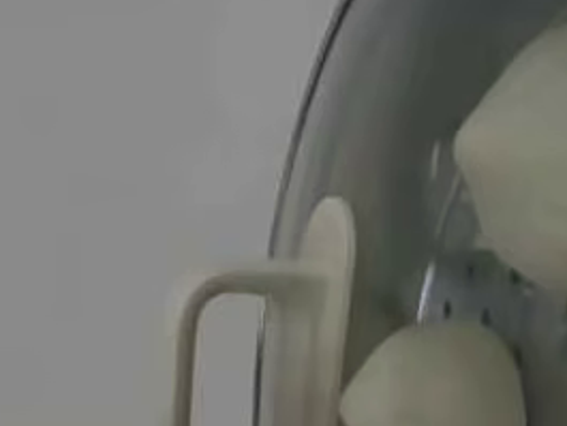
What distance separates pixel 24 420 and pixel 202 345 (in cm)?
14.8

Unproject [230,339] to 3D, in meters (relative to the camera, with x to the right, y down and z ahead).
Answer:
(-0.042, 0.097, 0.543)

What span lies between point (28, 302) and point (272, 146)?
0.737 ft

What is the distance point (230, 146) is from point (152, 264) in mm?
109

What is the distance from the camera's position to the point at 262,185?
566 mm

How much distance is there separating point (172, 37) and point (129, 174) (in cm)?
11.1

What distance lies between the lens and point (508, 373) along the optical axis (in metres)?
0.275

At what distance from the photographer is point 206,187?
552mm

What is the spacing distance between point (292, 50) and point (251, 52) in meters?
0.033

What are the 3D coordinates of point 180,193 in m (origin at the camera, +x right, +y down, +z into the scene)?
(-0.080, -0.015, 0.546)

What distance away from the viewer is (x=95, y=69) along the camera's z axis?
539 mm

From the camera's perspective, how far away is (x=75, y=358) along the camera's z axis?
0.512m

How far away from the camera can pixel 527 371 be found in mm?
273

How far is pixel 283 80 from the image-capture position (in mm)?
581

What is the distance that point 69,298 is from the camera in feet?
1.690

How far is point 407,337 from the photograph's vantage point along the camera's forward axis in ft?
0.970

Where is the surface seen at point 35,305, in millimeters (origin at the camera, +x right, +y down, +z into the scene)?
(-187, 68, 508)
